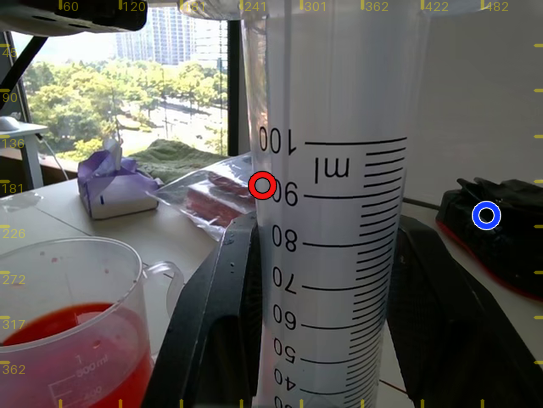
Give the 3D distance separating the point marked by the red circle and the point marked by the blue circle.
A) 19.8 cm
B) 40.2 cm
B
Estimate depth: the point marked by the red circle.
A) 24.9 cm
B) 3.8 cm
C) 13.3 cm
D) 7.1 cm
D
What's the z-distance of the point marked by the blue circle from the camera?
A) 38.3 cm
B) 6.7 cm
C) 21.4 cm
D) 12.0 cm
A
